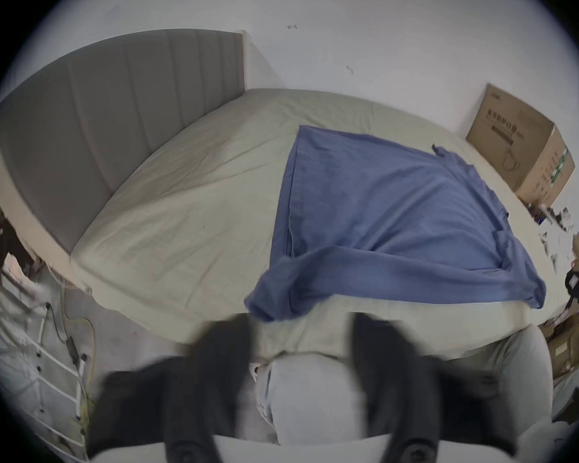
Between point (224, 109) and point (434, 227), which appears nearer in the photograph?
point (434, 227)

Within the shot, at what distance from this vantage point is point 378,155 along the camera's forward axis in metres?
0.37

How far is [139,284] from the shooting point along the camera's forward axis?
0.17m

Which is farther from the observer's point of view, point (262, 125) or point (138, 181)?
point (262, 125)

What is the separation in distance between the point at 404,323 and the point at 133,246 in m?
0.35

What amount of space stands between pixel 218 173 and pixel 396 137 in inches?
20.83

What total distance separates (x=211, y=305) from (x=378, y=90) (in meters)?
1.23

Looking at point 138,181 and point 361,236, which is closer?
point 361,236

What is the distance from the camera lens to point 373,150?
38.4cm

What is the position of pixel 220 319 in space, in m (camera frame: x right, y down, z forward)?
(-0.068, 0.084, 0.162)

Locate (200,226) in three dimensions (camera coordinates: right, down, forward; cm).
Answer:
(-11.8, -0.7, 23.3)

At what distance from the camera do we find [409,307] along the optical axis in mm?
175

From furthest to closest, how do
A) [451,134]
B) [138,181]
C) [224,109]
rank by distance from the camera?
[451,134] > [224,109] > [138,181]

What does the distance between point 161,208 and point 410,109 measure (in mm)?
1290

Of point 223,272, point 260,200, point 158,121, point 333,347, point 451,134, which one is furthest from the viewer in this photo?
point 451,134

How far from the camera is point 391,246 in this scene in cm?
21.7

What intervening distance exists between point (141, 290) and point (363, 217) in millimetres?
302

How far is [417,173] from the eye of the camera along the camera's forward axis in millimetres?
339

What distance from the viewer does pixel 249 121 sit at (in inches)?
18.83

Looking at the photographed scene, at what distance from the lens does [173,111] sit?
1.361 feet

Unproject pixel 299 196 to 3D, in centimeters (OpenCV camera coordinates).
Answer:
(1.4, -5.0, 26.9)

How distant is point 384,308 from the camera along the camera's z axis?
0.18 meters

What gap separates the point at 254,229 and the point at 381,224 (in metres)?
0.17
